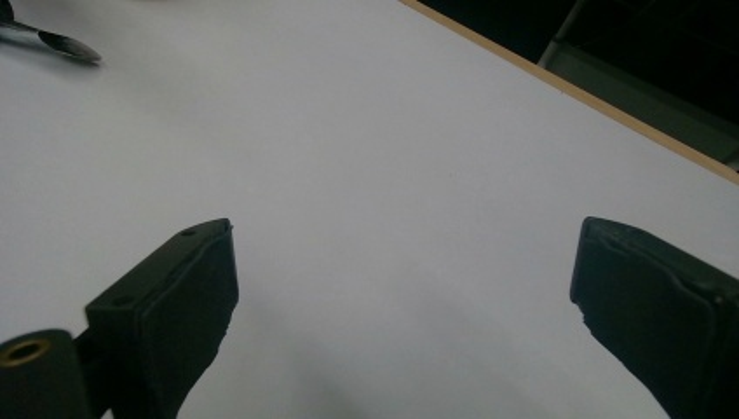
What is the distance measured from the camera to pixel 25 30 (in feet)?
0.702

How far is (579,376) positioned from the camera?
0.166 meters

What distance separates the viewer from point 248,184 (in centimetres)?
19.0

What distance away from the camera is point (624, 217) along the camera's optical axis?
25.9 centimetres

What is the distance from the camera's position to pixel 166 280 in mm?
65

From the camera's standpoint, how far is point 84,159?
174mm

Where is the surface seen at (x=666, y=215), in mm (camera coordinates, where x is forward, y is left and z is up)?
(275, -218, -5)

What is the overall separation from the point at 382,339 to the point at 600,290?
9.0 centimetres

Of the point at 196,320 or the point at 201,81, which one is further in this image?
the point at 201,81

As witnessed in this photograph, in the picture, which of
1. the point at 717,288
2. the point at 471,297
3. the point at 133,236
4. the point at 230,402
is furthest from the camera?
the point at 471,297

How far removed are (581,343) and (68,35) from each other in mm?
339

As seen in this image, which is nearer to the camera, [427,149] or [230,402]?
[230,402]

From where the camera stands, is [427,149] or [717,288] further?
[427,149]

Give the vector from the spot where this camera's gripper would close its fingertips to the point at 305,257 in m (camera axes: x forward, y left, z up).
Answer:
(0.058, 0.037, -0.015)

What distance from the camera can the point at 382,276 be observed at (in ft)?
0.572

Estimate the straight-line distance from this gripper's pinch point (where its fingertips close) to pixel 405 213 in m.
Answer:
0.094

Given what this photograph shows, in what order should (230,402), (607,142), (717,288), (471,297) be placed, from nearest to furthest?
(717,288), (230,402), (471,297), (607,142)

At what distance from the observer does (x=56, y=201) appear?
0.156 metres

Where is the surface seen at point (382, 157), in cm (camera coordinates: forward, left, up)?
(23.4, -0.8, 3.1)

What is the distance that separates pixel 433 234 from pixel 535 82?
0.266 meters

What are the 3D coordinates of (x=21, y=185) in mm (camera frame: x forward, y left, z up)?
(156, 144, 10)

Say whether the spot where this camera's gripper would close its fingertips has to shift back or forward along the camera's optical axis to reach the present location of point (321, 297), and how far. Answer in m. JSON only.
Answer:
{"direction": "forward", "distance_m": 0.046}

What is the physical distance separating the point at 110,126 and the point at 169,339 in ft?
0.569

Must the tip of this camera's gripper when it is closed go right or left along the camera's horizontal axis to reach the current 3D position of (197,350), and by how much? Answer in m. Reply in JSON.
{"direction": "left", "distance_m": 0.042}

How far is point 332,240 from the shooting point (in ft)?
0.592

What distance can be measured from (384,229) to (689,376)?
13.9cm

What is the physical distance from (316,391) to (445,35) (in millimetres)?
384
